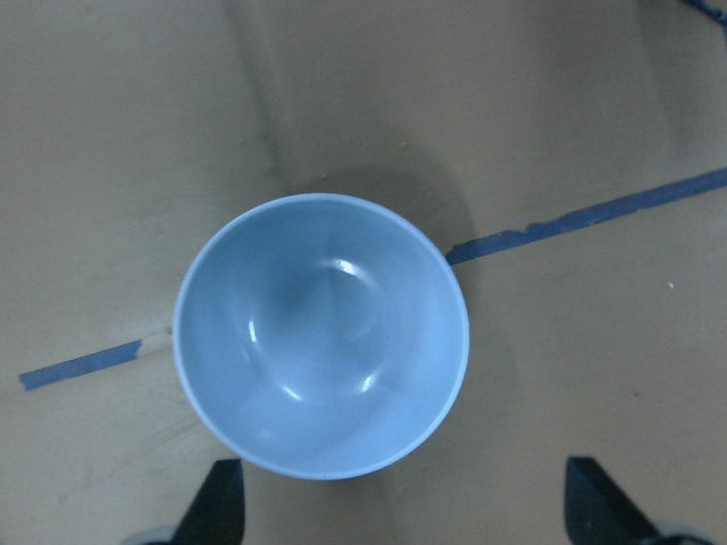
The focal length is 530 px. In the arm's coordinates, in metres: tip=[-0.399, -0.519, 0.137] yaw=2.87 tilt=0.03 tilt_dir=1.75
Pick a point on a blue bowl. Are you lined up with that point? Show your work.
Blue bowl: at (322, 328)
Spot straight below the gripper: (386, 349)
Offset right in the image ≈ -0.035 m
Offset up in the image ≈ 0.010 m
Image right, in the arm's axes = (cos(yaw), sin(yaw)) = (cos(2.87), sin(2.87)) = (-0.963, 0.268)
Image up, in the arm's axes = (-sin(yaw), cos(yaw)) = (-0.268, -0.963)
Move = offset right × image right + offset up × image up = -0.035 × (-0.963, 0.268) + 0.010 × (-0.268, -0.963) = (0.031, -0.019) m
New position = tip + move = (-0.399, -0.519) + (0.031, -0.019) = (-0.368, -0.538) m
Distance to move = √(0.031² + (-0.019)²) = 0.036 m
Lined up (within 0.02 m)? 0.036 ≥ 0.02, so no
